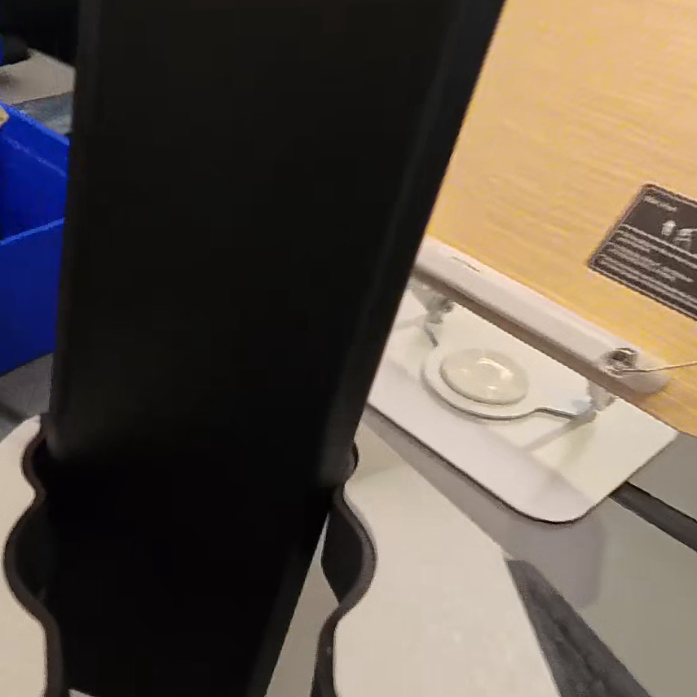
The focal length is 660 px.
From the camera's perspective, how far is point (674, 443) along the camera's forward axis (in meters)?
0.503

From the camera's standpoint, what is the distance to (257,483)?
3.96 inches

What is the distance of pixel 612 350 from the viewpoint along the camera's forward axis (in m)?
0.325

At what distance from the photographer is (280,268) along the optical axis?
92 millimetres

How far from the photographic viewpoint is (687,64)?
1.165 feet

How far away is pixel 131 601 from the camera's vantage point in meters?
0.105
